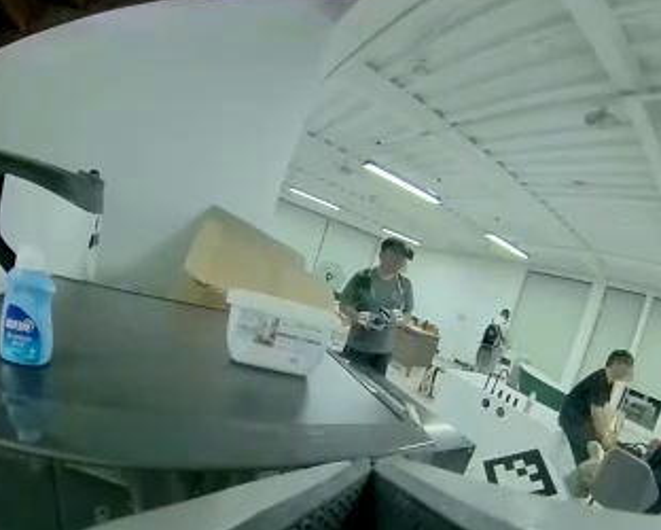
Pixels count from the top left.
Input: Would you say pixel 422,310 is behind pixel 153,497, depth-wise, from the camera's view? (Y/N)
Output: Y.
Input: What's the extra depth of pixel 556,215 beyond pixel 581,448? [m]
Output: About 1.86 m.
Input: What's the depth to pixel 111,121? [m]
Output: About 1.24 m.
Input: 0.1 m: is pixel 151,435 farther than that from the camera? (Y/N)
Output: Y.
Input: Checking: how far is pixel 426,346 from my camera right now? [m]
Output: About 4.36 m.
